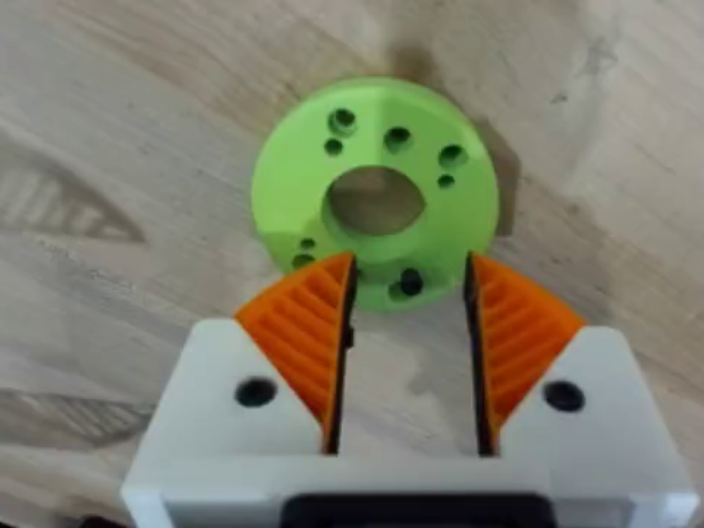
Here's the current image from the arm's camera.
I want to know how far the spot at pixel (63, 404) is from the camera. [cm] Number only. 29.0
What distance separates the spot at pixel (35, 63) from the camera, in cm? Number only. 19.6
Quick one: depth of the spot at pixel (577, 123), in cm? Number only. 18.6
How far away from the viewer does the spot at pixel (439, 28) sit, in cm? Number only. 17.4
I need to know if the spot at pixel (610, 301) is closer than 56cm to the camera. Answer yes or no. yes
